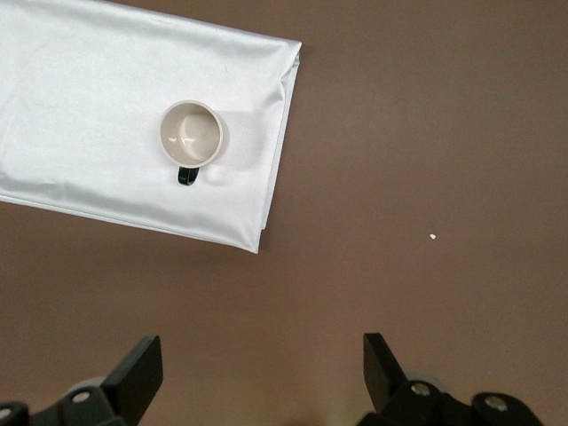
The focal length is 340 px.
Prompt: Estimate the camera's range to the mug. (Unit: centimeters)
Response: 57.5 cm

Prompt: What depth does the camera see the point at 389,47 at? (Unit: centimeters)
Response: 54.7 cm

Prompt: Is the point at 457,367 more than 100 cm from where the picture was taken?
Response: No

